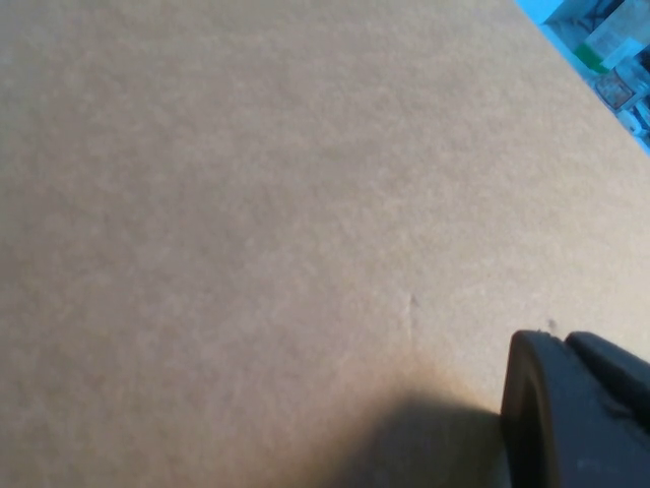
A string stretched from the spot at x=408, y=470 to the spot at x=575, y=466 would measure 4.3cm.
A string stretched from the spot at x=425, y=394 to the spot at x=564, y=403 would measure 3.6cm.
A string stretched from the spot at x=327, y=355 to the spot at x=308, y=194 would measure 3.7cm.
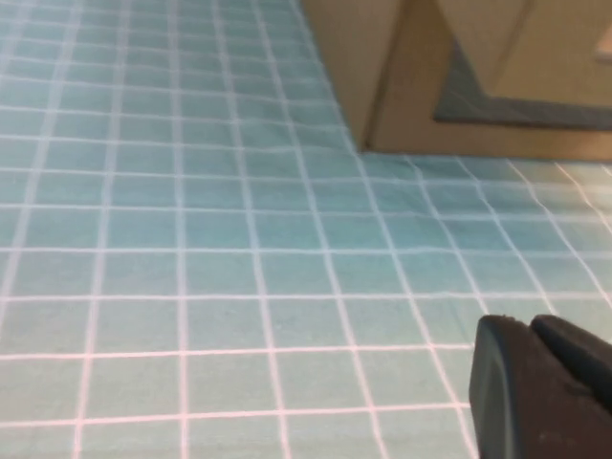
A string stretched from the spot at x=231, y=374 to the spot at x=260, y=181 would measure 17.1cm.
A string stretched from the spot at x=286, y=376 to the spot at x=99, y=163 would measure 21.5cm.
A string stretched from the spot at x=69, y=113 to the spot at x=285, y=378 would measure 28.6cm.
